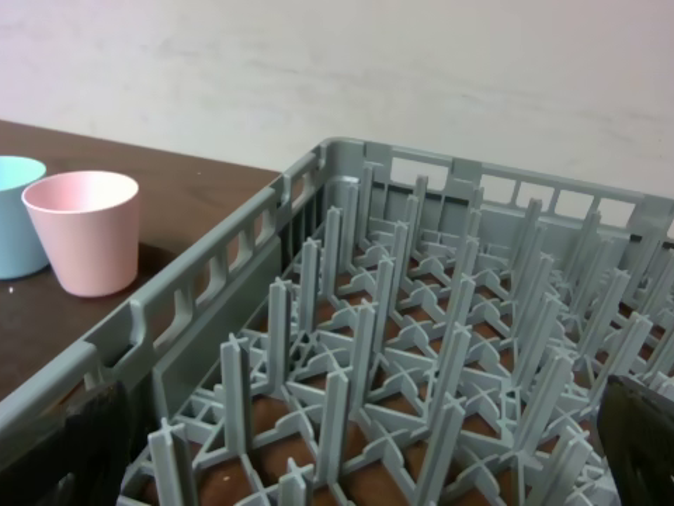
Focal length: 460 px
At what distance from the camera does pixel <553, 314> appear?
27.3 centimetres
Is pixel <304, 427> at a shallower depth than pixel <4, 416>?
no
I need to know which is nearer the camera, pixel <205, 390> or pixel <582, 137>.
pixel <205, 390>
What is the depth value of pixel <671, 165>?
51.4 centimetres
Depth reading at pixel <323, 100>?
59.3 centimetres
